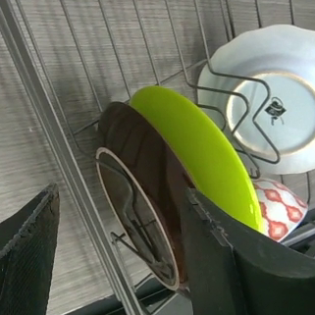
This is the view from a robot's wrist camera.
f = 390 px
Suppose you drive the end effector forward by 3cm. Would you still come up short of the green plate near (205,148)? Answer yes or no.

yes

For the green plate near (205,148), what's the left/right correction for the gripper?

right: 4.8cm

